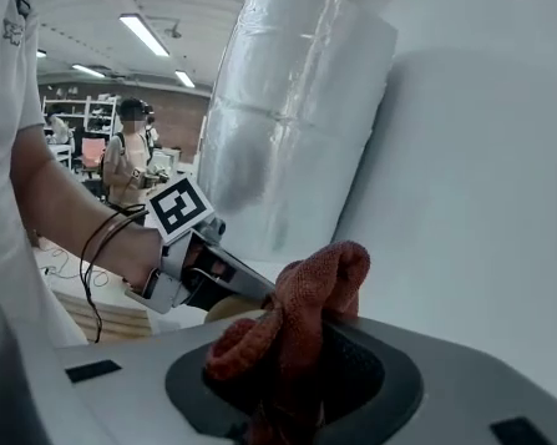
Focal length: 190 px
Question: Which one is closer up, point (234, 211) or point (160, 213)?
Answer: point (160, 213)

Question: Determine the distance from point (209, 239) to point (190, 135).
Answer: approximately 208.5 inches

Question: Let me know the depth of point (209, 239).
Answer: approximately 8.4 inches

Question: Need to know the nearer one: point (273, 201) or point (283, 315).
Answer: point (283, 315)

Question: the camera and point (342, 283) more than 6.7 inches apart? Write 1 for yes and 0 for no.
Answer: 0

Question: Estimate how far from the lens point (190, 135) is.
Answer: approximately 175.3 inches

